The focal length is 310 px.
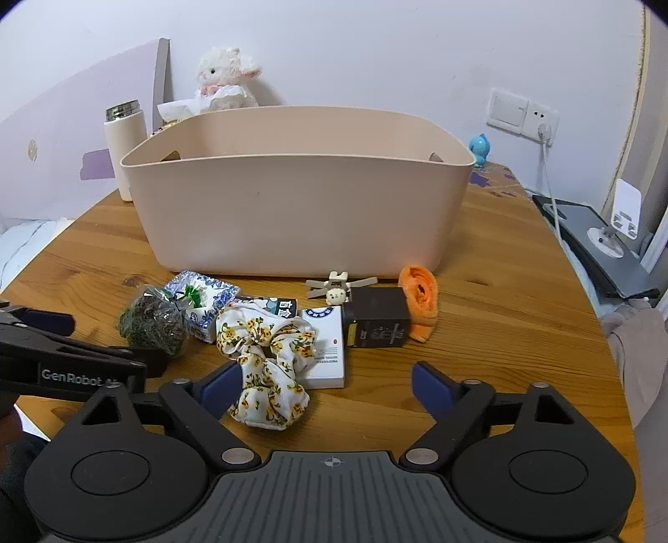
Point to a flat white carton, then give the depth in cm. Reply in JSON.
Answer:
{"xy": [327, 351], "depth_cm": 20.0}

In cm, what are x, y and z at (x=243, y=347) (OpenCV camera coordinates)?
(-5.5, 3.4, 18.9)

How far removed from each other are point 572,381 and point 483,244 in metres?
0.195

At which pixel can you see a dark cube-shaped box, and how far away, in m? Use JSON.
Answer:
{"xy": [378, 319], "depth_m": 0.204}

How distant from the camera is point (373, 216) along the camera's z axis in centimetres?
21.8

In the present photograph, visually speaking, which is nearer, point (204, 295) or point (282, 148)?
point (204, 295)

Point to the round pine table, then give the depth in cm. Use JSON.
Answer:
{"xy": [501, 293], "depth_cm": 27.5}

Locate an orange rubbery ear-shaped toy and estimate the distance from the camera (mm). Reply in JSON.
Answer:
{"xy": [419, 301], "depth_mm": 235}

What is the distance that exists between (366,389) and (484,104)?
0.646m

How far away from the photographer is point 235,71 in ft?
1.658

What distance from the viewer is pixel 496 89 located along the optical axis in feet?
1.609

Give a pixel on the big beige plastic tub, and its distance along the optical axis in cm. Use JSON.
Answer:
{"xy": [301, 209], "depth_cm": 21.3}

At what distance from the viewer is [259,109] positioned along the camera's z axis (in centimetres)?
33.0

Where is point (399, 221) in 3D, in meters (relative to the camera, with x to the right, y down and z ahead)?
(0.050, -0.052, 0.221)

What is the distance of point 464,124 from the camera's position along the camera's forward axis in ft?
1.859

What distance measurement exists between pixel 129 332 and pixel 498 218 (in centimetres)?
45.3

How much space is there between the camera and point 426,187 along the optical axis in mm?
201

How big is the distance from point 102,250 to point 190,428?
13.98 inches

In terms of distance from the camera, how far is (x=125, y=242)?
0.317 metres

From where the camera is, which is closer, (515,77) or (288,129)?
(288,129)

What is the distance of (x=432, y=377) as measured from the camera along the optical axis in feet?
0.368

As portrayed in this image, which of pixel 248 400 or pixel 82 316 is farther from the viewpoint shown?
pixel 82 316
